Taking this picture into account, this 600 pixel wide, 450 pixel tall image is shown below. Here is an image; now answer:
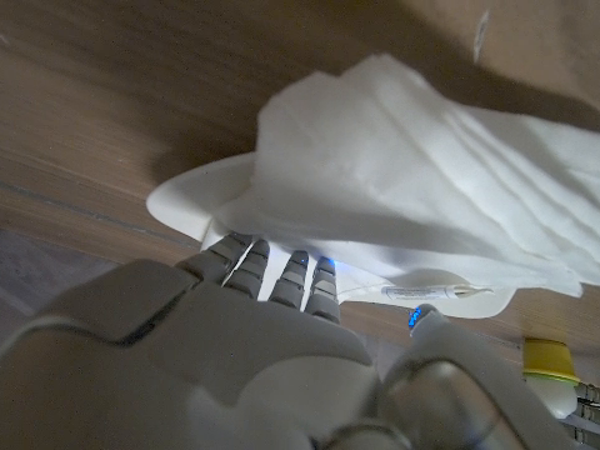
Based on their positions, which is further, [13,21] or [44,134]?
[44,134]

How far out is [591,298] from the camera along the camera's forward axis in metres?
0.203

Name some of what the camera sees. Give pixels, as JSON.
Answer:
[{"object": "white dish", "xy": [195, 205]}]

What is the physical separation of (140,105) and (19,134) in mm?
117

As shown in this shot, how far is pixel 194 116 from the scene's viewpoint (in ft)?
0.435

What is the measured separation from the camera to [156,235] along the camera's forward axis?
303mm

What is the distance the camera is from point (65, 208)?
293mm

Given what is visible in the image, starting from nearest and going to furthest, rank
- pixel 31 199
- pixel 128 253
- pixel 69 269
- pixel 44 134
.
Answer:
pixel 44 134 < pixel 31 199 < pixel 128 253 < pixel 69 269

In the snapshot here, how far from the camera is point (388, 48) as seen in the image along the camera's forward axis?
88mm

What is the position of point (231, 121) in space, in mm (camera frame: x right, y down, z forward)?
(-31, -44, 129)

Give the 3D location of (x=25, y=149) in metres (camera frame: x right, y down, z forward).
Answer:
(-0.196, -0.050, 0.200)

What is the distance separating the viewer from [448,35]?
82 millimetres

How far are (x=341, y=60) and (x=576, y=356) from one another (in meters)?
0.495

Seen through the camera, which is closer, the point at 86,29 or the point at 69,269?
the point at 86,29

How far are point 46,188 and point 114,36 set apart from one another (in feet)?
0.733

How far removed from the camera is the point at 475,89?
0.092 m

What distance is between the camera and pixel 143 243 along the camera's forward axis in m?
0.341

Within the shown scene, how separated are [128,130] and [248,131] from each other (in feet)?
0.241
